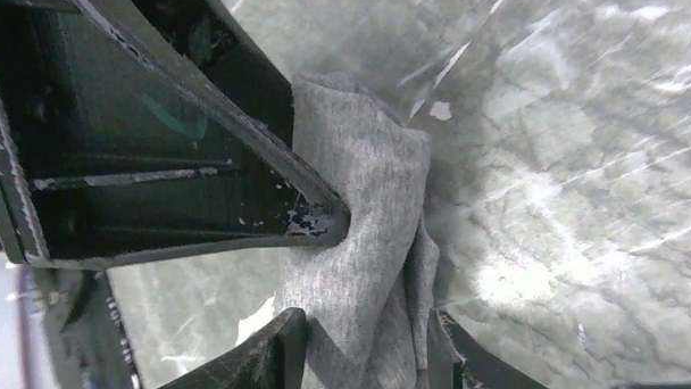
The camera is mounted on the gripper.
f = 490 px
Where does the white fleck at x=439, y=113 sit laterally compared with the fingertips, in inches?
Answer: right: 0.9 in
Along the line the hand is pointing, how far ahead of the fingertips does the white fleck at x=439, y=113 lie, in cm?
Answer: 6.5 cm
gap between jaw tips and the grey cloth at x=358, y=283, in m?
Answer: 0.012 m
